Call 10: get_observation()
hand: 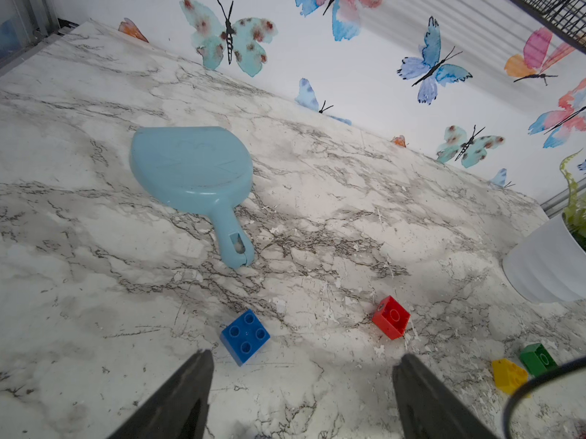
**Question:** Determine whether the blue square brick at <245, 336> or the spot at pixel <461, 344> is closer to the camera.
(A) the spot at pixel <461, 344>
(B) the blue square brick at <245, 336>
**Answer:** B

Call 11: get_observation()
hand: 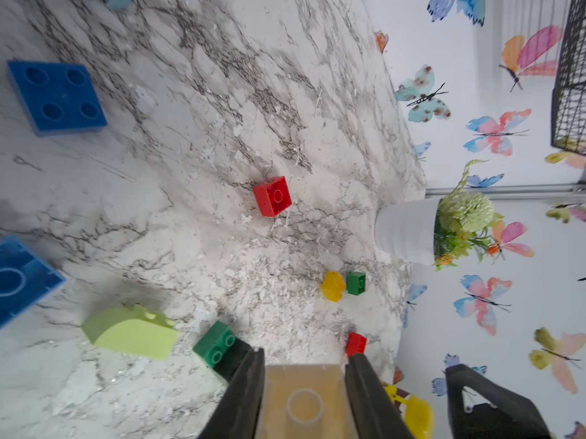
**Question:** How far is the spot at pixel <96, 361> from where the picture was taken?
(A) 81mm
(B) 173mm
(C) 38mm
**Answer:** B

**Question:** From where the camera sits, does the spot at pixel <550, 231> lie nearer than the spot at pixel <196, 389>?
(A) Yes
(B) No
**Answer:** B

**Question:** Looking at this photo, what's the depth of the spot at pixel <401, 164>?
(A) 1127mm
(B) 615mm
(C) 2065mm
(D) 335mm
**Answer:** B

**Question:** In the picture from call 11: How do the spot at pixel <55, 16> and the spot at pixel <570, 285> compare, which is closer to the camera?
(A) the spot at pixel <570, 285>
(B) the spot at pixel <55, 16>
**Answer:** B

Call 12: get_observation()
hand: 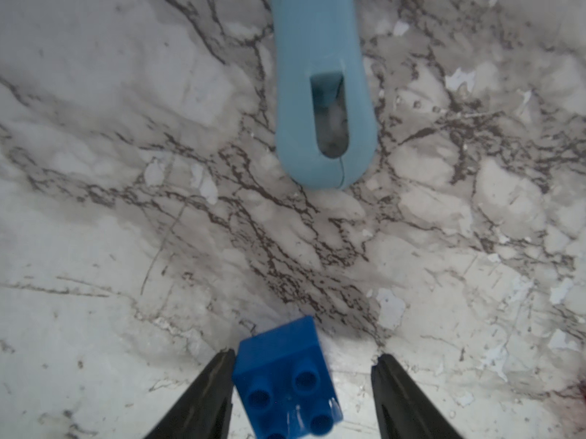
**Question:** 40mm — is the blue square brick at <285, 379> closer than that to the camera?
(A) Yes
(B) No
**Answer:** B

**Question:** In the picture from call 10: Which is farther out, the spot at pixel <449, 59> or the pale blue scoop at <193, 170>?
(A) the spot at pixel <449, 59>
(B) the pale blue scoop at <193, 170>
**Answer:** A

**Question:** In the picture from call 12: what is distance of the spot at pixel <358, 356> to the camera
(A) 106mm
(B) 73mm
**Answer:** A

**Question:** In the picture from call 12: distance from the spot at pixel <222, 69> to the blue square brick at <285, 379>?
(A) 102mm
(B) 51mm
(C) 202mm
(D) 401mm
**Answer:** A

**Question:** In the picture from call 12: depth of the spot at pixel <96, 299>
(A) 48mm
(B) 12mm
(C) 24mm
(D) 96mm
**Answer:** D

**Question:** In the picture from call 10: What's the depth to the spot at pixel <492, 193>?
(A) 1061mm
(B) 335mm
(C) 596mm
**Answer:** C

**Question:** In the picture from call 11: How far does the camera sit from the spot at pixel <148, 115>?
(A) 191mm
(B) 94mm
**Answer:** A

